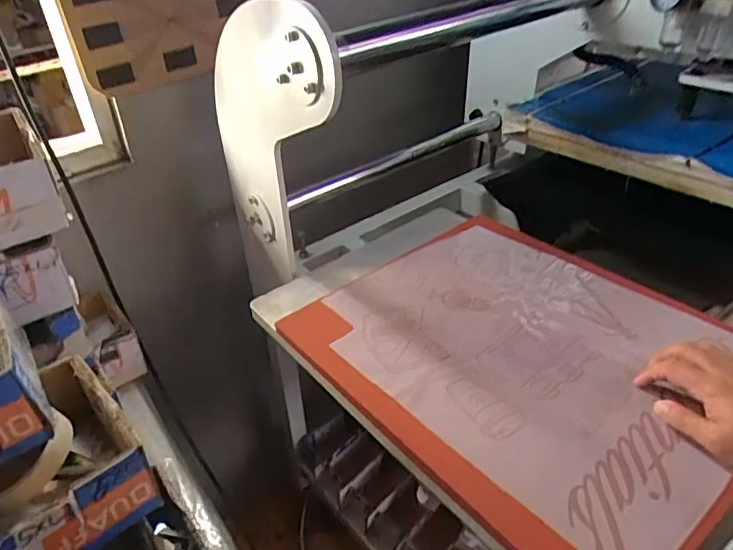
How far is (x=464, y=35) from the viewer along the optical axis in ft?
2.325

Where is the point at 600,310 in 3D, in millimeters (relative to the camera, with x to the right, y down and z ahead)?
(292, 45, 684)

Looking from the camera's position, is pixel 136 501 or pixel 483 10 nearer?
pixel 136 501

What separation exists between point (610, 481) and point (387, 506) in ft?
2.276

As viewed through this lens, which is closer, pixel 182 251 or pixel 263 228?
pixel 263 228

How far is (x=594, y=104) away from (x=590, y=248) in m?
0.245

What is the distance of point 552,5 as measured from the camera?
32.53 inches

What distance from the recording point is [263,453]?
4.528ft

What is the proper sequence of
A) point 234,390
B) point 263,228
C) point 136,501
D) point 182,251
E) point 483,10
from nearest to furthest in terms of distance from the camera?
1. point 136,501
2. point 483,10
3. point 263,228
4. point 182,251
5. point 234,390

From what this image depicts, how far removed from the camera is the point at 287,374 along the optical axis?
3.754 feet

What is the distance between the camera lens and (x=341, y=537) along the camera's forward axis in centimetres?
129.2

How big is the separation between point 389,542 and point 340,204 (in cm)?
69.2

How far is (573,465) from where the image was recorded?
1.641 feet

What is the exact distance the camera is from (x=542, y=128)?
0.892m

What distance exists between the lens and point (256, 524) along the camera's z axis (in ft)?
4.632

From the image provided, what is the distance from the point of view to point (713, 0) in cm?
71.1

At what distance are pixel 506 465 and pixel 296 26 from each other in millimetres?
489

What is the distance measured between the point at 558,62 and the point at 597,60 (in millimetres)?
141

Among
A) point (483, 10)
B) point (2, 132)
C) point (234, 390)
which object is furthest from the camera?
point (234, 390)

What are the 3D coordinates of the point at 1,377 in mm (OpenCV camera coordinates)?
(-254, 72, 342)

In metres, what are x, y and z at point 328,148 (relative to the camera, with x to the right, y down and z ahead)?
(-0.080, -0.262, 1.078)

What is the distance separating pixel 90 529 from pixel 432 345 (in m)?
0.395

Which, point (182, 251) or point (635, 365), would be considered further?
point (182, 251)
